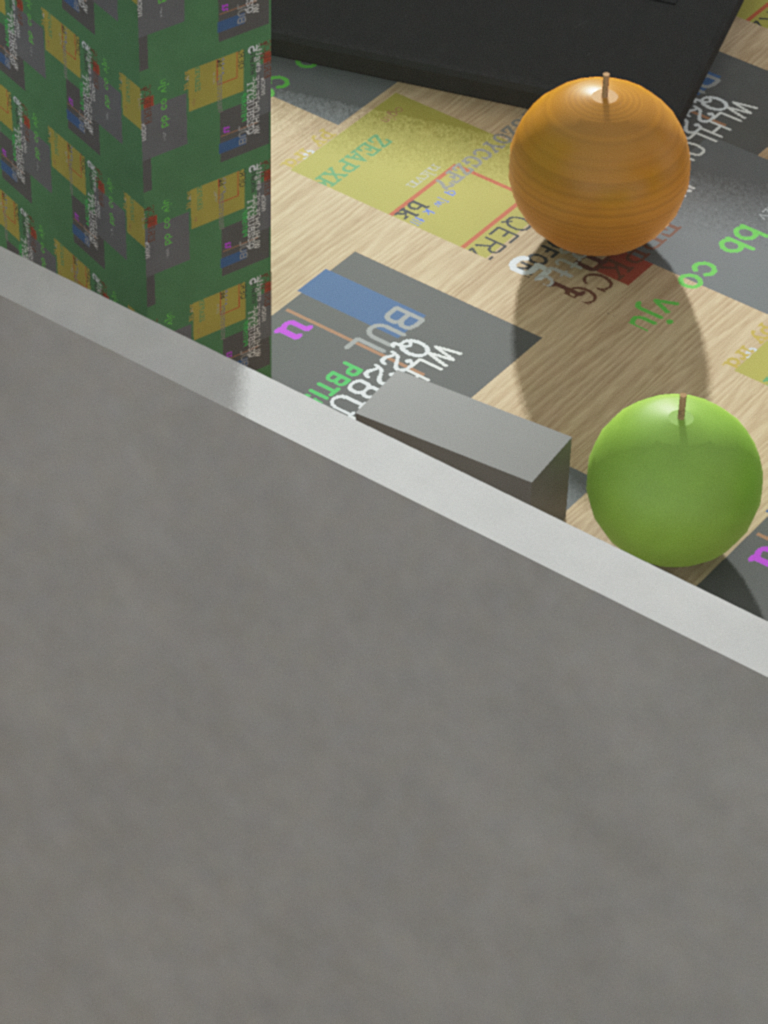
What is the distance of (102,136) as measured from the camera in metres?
1.159

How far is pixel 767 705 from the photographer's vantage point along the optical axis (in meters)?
0.943

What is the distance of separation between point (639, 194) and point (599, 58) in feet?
0.481

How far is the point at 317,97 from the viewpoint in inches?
54.91

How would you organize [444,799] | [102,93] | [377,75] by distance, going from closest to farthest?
1. [444,799]
2. [102,93]
3. [377,75]

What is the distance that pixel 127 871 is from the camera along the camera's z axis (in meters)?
1.205

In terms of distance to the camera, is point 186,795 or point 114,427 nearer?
point 114,427

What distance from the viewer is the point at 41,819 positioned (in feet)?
4.012

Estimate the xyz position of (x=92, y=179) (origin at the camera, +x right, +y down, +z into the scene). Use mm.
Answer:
(-105, -119, 1179)

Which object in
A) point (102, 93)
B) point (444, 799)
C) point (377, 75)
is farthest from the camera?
point (377, 75)

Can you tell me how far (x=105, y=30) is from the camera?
3.695ft

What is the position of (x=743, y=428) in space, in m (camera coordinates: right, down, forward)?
(0.126, -0.029, 1.156)

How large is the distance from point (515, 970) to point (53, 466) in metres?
0.227

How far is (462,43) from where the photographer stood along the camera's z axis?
1.407 metres

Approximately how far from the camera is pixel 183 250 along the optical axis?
1.178m

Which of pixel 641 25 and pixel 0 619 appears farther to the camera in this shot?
pixel 641 25

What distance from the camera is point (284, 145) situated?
136.7 centimetres

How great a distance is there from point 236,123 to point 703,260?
9.40 inches

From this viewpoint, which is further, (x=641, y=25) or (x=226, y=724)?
(x=641, y=25)

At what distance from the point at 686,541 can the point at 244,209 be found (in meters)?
0.201

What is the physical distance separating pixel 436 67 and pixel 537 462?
294 millimetres

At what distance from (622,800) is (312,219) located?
1.296ft

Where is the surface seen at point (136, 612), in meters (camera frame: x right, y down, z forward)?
(-0.084, 0.034, 1.113)
